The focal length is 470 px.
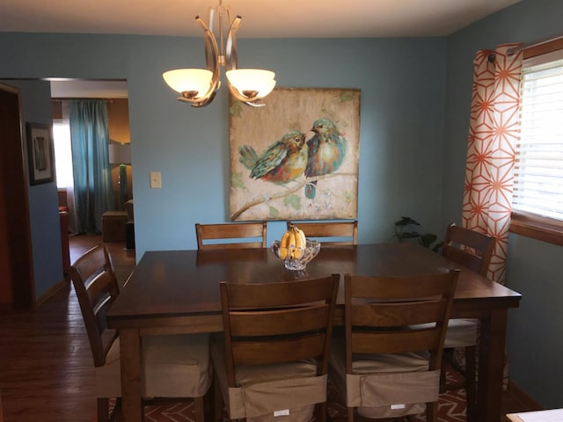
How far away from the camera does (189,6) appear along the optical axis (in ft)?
8.71

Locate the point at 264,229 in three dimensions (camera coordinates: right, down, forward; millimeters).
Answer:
(-106, 117, 2885)

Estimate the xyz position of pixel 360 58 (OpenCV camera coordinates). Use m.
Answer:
(0.59, -1.15, 3.52)

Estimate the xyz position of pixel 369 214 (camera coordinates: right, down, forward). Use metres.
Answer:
(0.69, 0.03, 3.70)

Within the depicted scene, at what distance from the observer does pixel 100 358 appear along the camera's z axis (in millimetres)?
1874

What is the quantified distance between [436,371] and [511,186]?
1.35 m

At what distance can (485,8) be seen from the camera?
9.08 feet

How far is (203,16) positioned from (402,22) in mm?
1287

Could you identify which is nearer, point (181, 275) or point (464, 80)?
point (181, 275)

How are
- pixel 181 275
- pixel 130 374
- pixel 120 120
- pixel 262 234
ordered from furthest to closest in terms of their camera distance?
pixel 120 120, pixel 262 234, pixel 181 275, pixel 130 374

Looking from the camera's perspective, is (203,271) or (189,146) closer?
(203,271)

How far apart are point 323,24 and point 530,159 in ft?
5.03

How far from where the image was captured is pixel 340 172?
11.7ft

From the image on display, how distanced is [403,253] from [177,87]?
4.91 ft

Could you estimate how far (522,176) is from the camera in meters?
2.75

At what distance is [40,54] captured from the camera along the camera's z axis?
3309 millimetres

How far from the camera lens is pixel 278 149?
11.5 feet

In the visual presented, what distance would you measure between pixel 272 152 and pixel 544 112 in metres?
1.79

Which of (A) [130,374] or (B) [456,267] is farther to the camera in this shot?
(B) [456,267]

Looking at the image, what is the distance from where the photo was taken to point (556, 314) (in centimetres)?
244

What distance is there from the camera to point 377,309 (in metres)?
1.72

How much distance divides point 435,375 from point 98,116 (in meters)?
7.41

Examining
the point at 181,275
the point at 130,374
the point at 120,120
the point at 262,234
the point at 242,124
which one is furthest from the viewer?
the point at 120,120
